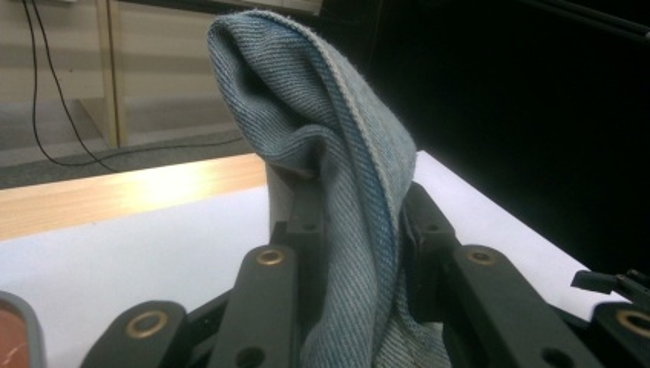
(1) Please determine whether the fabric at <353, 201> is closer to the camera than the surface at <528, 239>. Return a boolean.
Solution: true
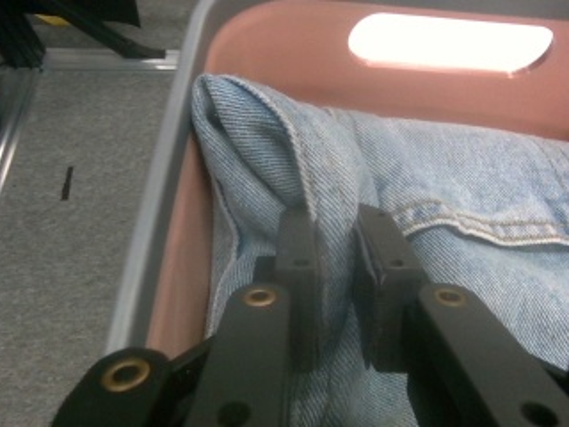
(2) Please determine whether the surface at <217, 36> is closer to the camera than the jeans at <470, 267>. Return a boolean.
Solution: false
